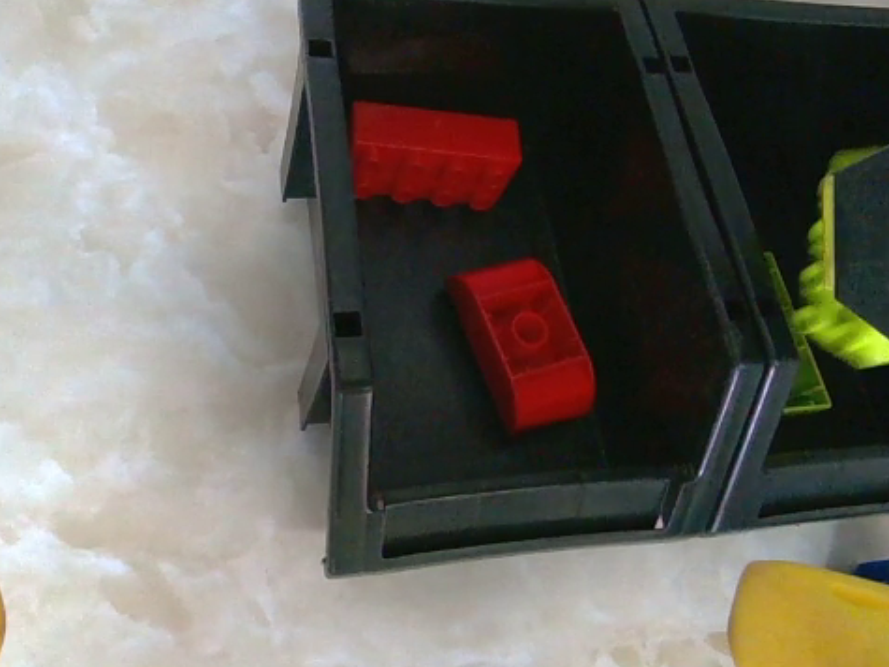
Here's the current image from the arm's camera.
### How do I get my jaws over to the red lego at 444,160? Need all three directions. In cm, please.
2.9 cm to the right, 0.8 cm up and 20.2 cm forward.

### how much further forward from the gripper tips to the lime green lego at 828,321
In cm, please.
13.9 cm from the fingertips.

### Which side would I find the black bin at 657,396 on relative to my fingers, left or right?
It's right for the black bin at 657,396.

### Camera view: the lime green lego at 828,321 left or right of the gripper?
Looks like right.

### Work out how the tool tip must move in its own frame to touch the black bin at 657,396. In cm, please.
In the gripper frame, the offset from the fingertips to the black bin at 657,396 is 9.5 cm to the right, 5.3 cm down and 13.5 cm forward.

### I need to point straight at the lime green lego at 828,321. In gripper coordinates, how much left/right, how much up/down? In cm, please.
Shift 14.5 cm to the right and 2.7 cm down.

